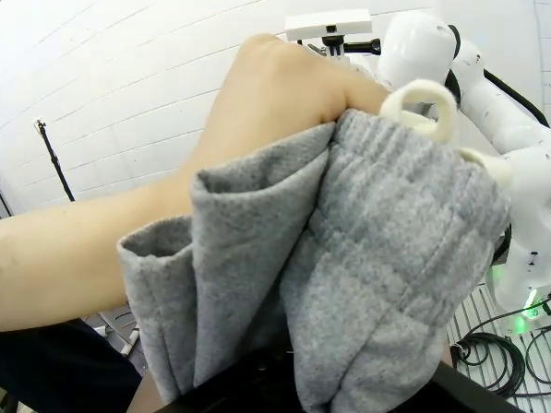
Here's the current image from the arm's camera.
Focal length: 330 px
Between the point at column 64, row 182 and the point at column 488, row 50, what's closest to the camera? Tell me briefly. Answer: Should be the point at column 488, row 50.
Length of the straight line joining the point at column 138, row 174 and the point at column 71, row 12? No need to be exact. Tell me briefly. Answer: Around 1.2 meters.
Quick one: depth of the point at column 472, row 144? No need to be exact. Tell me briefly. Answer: 1.6 meters or so.
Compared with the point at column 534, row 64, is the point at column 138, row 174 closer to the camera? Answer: No.
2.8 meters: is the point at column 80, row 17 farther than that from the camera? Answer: No.
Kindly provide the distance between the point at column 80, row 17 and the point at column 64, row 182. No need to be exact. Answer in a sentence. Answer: I get 1.0 meters.
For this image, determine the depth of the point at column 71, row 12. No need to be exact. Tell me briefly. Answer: 1.5 meters, roughly.
